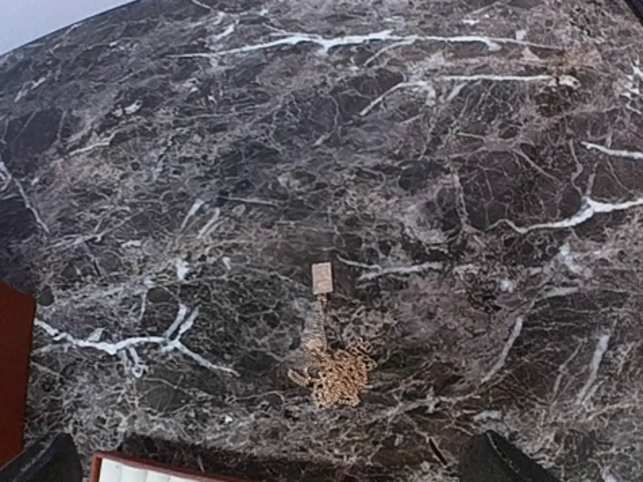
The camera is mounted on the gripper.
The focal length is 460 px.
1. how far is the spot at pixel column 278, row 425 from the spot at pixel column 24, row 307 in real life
~20.2 centimeters
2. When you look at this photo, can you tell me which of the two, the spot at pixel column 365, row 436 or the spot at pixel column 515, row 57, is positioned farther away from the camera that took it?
The spot at pixel column 515, row 57
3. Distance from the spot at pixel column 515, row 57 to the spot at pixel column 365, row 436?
~28.1 centimeters
